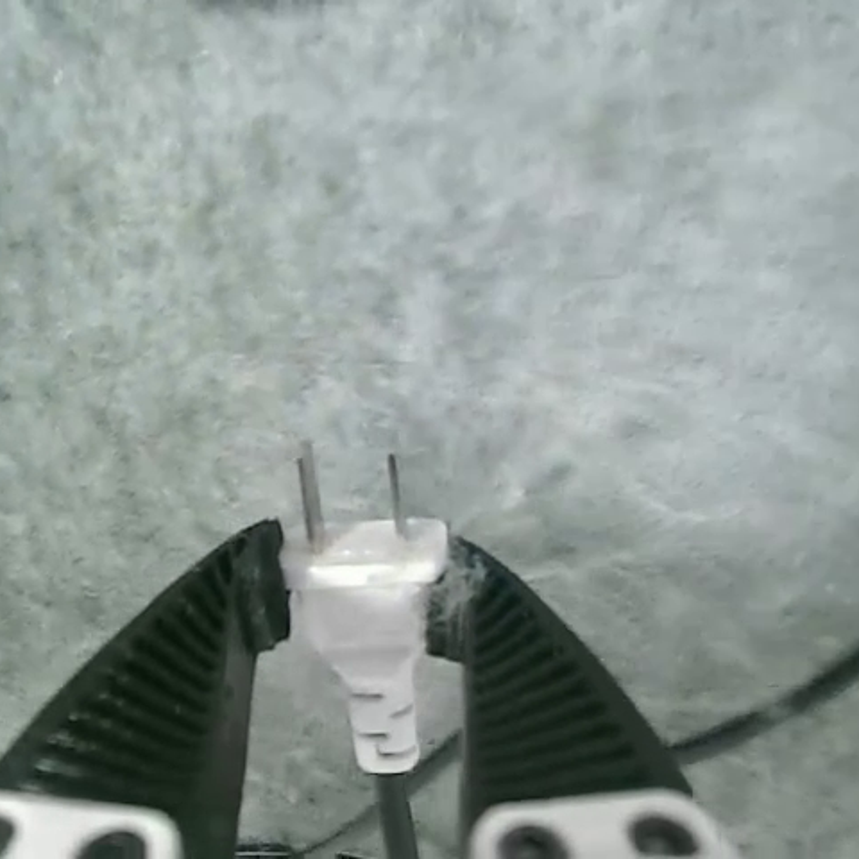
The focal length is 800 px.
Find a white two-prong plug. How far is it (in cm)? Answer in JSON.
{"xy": [360, 577], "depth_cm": 11.9}
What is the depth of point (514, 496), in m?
0.164
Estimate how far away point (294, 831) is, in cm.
22.9
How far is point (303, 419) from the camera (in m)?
0.166
